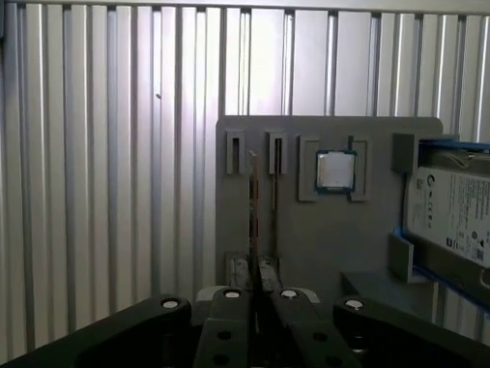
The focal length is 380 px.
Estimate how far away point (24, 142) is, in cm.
34.4
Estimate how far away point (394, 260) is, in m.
0.339
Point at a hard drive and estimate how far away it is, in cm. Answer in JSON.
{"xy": [465, 216], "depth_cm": 26.1}
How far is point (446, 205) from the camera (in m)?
0.281
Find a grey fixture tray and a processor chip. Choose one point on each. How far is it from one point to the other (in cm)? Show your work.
Grey fixture tray: pixel (301, 236), depth ≈ 34.6 cm
Processor chip: pixel (335, 171), depth ≈ 33.1 cm
Offset across the image ≈ 6.5 cm
Depth offset = 34.6 - 33.1 = 1.5 cm
Straight-line distance = √(offset across the image² + depth offset²) = √(6.5² + 1.5²) = 6.7 cm
